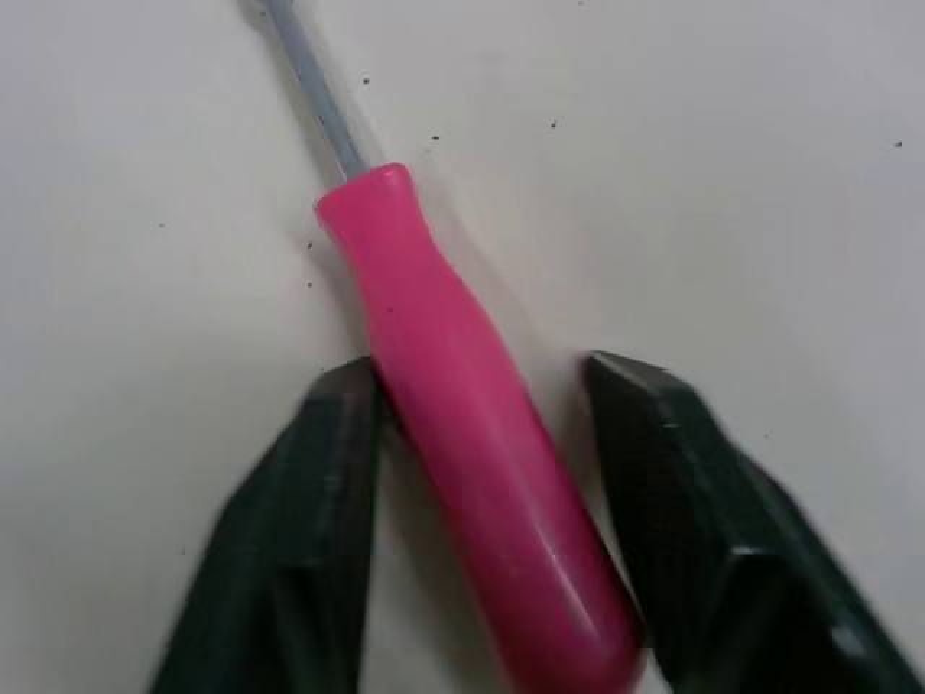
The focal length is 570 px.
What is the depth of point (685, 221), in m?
0.104
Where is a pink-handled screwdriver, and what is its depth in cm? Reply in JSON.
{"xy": [464, 479], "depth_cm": 8.4}
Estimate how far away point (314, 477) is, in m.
0.067
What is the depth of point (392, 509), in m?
0.093
